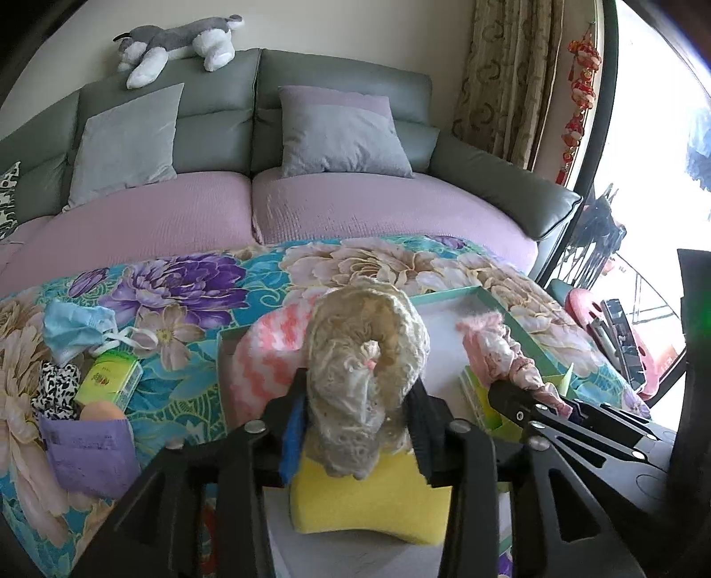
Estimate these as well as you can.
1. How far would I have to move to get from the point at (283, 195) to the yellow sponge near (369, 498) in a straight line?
As the crow flies, the point at (283, 195) to the yellow sponge near (369, 498) is 58.6 centimeters.
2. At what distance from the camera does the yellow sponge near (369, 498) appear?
The yellow sponge near (369, 498) lies at roughly 11.8 centimeters from the camera.
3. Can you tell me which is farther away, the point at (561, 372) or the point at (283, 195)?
Between the point at (561, 372) and the point at (283, 195), the greater distance from the camera belongs to the point at (283, 195).
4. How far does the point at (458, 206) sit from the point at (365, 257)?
The point at (458, 206) lies at a distance from the point at (365, 257) of about 42.2 centimeters.
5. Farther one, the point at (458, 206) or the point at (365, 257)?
Seen from the camera, of the point at (458, 206) and the point at (365, 257) the further one is the point at (458, 206).
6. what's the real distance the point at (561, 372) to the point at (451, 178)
The actual distance between the point at (561, 372) and the point at (451, 178) is close to 91.9 centimeters.
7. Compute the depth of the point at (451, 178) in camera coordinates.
The point at (451, 178) is at a depth of 94.3 centimeters.
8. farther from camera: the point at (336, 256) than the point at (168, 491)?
Yep.
